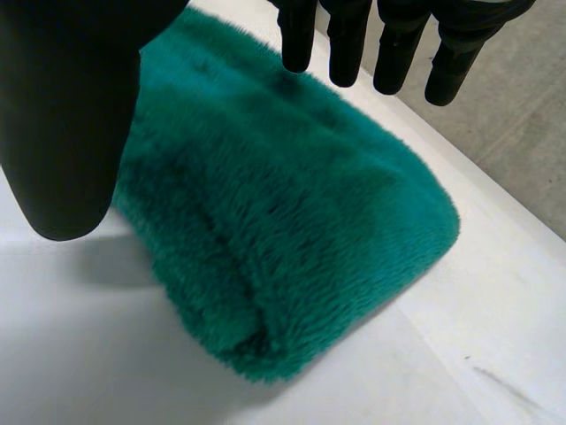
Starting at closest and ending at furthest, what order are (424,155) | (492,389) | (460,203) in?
(492,389), (460,203), (424,155)

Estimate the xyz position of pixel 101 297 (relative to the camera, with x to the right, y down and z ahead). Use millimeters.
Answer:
(-57, 28, 111)

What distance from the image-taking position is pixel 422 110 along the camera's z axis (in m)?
0.720

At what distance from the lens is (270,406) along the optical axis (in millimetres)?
110

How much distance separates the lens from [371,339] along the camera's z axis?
15.6cm

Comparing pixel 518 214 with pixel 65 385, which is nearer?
pixel 65 385

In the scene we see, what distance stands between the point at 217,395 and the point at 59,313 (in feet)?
0.175

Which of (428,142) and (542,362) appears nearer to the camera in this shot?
(542,362)

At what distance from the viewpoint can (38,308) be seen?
0.334 ft

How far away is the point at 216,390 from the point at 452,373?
12.2 cm

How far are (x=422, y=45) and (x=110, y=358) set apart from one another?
0.799 m

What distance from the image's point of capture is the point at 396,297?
192mm

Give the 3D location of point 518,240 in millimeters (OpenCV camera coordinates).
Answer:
(276, 36, 399)

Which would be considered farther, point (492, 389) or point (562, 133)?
point (562, 133)

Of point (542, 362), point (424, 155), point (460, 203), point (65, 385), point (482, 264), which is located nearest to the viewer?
point (65, 385)

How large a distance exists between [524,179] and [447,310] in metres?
0.518

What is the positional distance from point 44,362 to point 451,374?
6.63 inches

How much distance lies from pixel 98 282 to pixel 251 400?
0.204 ft

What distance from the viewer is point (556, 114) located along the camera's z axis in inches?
22.11

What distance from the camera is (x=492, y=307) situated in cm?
24.1

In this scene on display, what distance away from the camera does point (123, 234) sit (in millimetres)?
133

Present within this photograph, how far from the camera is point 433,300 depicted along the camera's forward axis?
208mm

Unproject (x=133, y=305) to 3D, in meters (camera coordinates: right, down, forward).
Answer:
(-0.047, 0.031, 0.113)
